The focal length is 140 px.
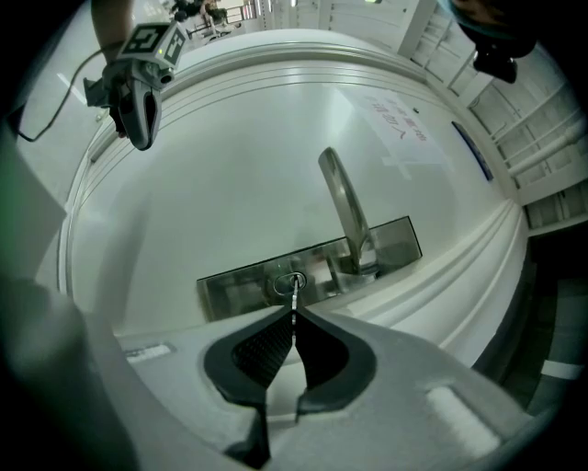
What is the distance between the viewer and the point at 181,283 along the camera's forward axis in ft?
0.551

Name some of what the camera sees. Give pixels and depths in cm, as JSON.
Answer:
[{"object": "thin metal key", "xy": [294, 295], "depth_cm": 15.4}, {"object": "lever handle", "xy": [344, 204], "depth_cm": 12.5}, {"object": "steel lock plate", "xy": [229, 285], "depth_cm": 16.3}]

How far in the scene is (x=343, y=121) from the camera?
231 mm

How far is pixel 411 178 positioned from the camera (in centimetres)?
20.5

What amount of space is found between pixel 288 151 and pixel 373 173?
147mm

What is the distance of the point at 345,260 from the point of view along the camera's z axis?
0.167m

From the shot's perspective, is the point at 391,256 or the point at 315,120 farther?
the point at 315,120

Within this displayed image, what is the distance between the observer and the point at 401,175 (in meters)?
0.206

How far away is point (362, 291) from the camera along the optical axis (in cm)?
16.1

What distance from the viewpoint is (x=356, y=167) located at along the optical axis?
20.7 cm

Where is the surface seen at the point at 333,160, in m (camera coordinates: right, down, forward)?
(0.039, -0.074, 0.126)

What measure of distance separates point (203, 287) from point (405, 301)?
0.881 feet

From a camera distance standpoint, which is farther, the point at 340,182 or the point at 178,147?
the point at 178,147

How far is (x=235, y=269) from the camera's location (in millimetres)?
173

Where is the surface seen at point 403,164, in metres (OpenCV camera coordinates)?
(0.211, -0.137, 0.211)

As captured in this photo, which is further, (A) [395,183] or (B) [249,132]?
(B) [249,132]

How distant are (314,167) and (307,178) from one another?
0.077 feet

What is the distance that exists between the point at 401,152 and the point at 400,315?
0.964 ft
